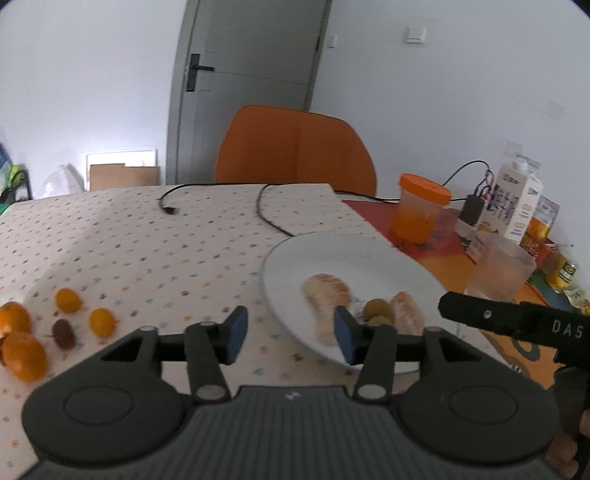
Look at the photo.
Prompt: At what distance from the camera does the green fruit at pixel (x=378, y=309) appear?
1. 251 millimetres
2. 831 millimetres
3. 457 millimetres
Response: 1. 251 millimetres

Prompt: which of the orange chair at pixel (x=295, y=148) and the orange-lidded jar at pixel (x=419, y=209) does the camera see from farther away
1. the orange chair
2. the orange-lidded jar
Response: 1. the orange chair

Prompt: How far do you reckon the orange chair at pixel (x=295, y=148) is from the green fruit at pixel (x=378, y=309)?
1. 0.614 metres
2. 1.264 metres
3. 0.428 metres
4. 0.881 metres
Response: 1. 0.614 metres

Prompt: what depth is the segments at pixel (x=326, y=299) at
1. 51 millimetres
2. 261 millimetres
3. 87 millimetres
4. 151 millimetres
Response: 2. 261 millimetres

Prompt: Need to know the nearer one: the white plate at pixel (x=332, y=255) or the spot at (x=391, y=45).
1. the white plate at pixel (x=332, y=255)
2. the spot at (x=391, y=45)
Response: 1. the white plate at pixel (x=332, y=255)

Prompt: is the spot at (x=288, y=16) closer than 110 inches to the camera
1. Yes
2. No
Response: 1. Yes

